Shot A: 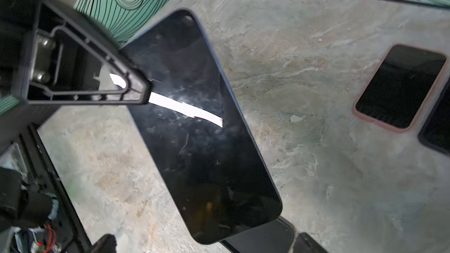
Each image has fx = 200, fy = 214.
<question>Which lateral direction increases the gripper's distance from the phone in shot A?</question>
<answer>Left.</answer>
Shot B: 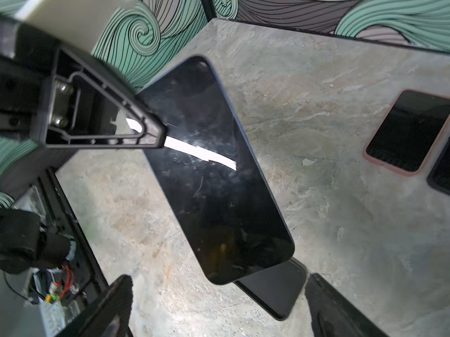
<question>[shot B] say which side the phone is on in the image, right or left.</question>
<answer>Right.</answer>
